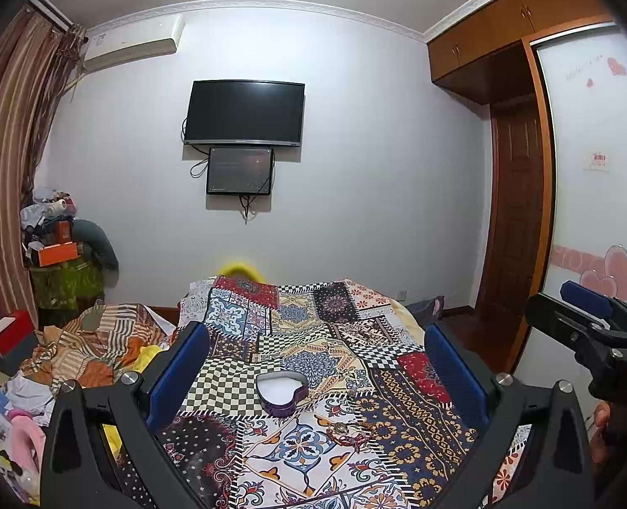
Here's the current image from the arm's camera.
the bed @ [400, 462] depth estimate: 23 centimeters
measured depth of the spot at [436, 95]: 166 centimeters
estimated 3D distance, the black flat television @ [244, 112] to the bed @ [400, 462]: 168 centimeters
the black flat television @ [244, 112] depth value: 136 centimeters
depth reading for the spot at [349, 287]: 104 centimeters
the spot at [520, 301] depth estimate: 152 centimeters
